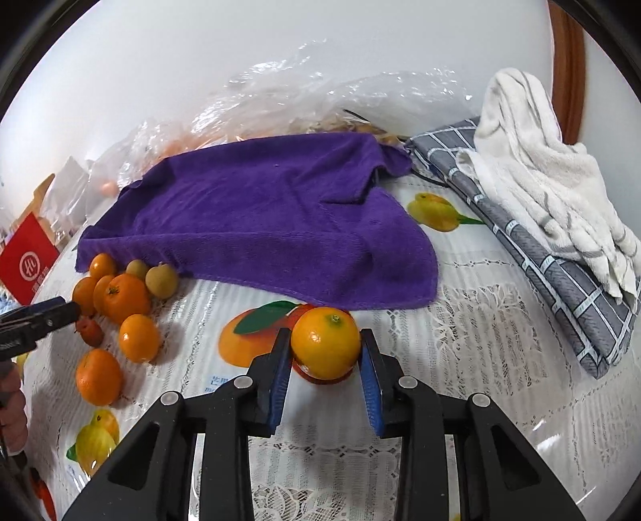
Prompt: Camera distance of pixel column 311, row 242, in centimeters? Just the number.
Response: 13.9

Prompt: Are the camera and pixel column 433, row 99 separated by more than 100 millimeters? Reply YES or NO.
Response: YES

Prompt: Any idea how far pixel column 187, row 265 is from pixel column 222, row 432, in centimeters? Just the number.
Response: 14.8

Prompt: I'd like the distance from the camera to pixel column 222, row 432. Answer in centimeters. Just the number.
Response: 5.2

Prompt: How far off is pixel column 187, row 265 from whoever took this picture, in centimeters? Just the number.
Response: 16.8

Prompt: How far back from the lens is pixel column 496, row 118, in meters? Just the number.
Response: 0.212

